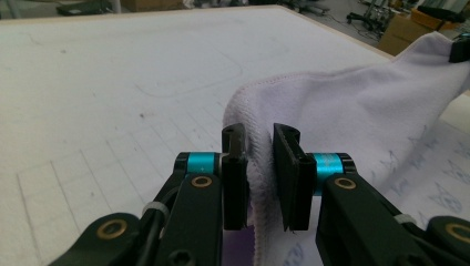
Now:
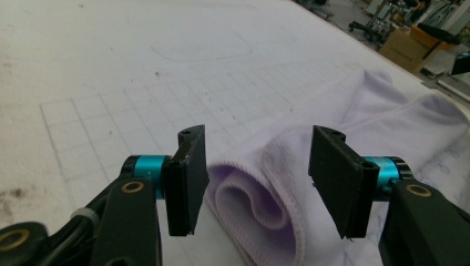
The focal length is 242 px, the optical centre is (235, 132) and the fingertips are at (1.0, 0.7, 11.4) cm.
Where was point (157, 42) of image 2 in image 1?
[142, 79]
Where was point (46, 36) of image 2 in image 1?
[26, 92]
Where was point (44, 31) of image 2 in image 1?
[25, 87]
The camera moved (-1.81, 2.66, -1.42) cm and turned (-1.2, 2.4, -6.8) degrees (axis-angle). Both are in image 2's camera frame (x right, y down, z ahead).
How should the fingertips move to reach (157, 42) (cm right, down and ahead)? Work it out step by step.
Match in image 1: (142, 79)
Lens distortion: small
Without the rotation = (142, 79) rotated by (1.2, -2.4, 6.8) degrees = (137, 61)
Parallax in x = 137 - 157 = -20 px
Pixels from centre = 137 - 235 = -98 px
Depth = (focal length * move right - pixels from centre * move ahead) / parallax = (242 * (-1.81) - (-98) * (-1.42)) / (-20) = (-438.02 - 139.16) / (-20) = -577.18 / (-20) = 28.9 cm
Right of the camera ~ -9.3 cm
Down from the camera ~ -10.9 cm
Offset = (right, down, depth) - fingertips = (-9.3, -10.9, 28.9) - (1.0, 0.7, 11.4) = (-10.3, -11.6, 17.5) cm
Between the fingers? no
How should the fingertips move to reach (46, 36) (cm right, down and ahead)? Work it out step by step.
Match in image 1: (26, 92)
Lens distortion: small
Without the rotation = (26, 92) rotated by (1.2, -2.4, 6.8) degrees = (13, 59)
Parallax in x = 13 - 46 = -33 px
Pixels from centre = 13 - 235 = -222 px
Depth = (focal length * move right - pixels from centre * move ahead) / parallax = (242 * (-1.81) - (-222) * (-1.42)) / (-33) = (-438.02 - 315.24) / (-33) = -753.26 / (-33) = 22.8 cm
Right of the camera ~ -18.1 cm
Down from the camera ~ -9.3 cm
Offset = (right, down, depth) - fingertips = (-18.1, -9.3, 22.8) - (1.0, 0.7, 11.4) = (-19.1, -10.0, 11.4) cm
Between the fingers? no
